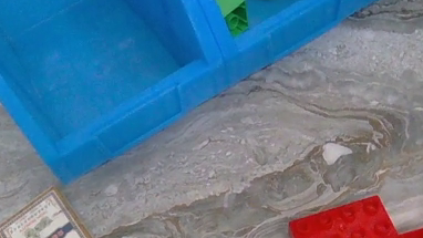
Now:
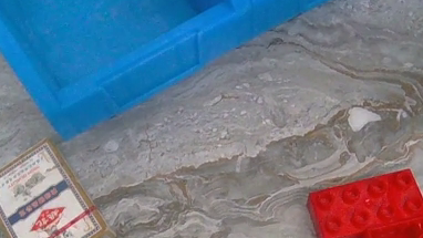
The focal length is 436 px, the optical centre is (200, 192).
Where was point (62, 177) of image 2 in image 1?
[68, 220]
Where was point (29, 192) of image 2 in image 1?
[38, 234]
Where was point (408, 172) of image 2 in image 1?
[376, 198]
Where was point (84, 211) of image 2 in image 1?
out of view
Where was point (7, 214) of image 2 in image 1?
out of view
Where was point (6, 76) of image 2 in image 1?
[16, 133]
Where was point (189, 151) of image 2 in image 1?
[181, 190]
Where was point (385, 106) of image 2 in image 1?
[356, 141]
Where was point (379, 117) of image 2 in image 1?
[350, 151]
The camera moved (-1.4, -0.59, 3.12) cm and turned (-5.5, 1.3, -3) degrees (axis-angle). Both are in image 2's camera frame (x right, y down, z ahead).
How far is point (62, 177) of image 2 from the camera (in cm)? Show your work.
In image 1: (68, 220)
Lens distortion: small
Corrected for the turn = (68, 220) rotated by (5.5, -1.3, 3) degrees = (57, 171)
Shift in y = 171 - 177 = -6 px, too small to triangulate
Depth by eye ~ 29.5 cm
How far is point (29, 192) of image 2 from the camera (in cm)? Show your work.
In image 1: (38, 234)
Lens distortion: small
Corrected for the turn = (38, 234) rotated by (5.5, -1.3, 3) degrees = (26, 183)
Shift in y = 183 - 192 = -9 px, too small to triangulate
Depth by eye ~ 29.5 cm
